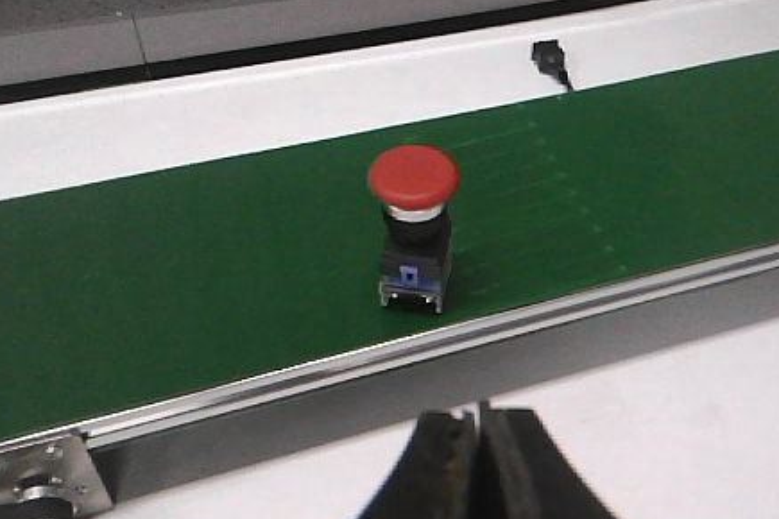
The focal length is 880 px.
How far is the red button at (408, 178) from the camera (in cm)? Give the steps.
Physical span ≈ 3.7 cm
Endpoints: (369, 178), (459, 178)
Span in the image = 459 − 369 = 90 px
Depth = focal length × physical span ÷ span in the image = 880 × 3.7 ÷ 90 = 36.2 cm
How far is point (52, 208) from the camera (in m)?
0.453
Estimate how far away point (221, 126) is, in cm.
60.6
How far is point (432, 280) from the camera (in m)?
0.384
